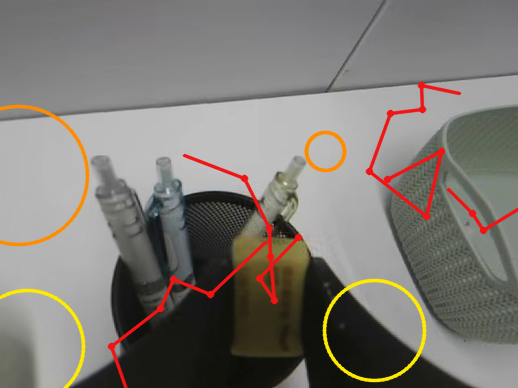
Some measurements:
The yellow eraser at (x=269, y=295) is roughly 2 cm across.
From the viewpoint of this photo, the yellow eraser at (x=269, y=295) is 11 cm away.
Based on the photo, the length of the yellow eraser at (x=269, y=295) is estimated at 3 cm.
